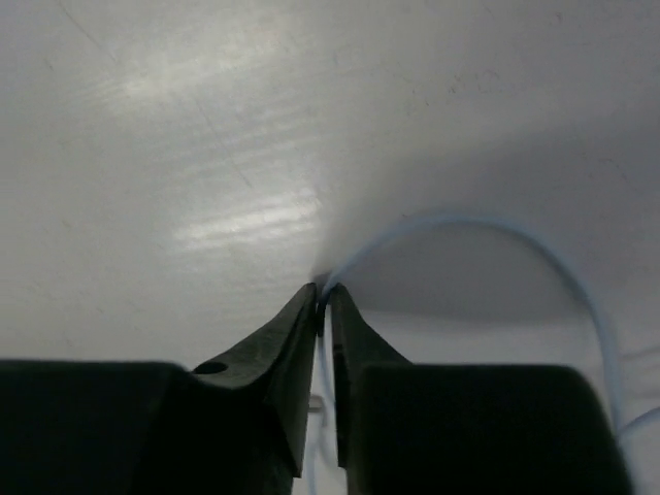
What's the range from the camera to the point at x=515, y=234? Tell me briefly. Approximately 13.0 cm.
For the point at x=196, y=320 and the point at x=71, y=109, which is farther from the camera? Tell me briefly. The point at x=196, y=320, I'd say.
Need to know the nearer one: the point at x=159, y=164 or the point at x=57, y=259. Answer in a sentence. The point at x=159, y=164 is nearer.
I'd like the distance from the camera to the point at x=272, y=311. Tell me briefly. About 15.7 cm.
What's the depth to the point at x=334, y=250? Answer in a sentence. The camera is 14.2 cm from the point at x=334, y=250.
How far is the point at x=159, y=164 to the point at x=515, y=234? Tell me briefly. Estimated: 12.1 cm.
